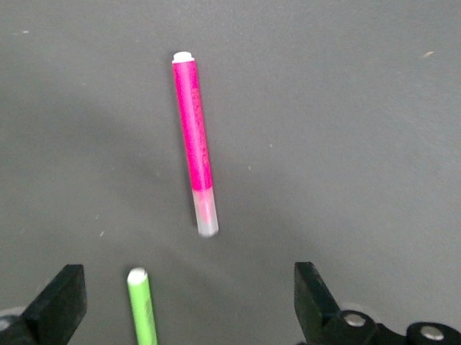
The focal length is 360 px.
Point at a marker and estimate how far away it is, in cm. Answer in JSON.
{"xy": [185, 65], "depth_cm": 24.1}
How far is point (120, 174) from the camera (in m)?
0.273
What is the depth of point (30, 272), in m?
0.295
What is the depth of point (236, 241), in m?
0.282
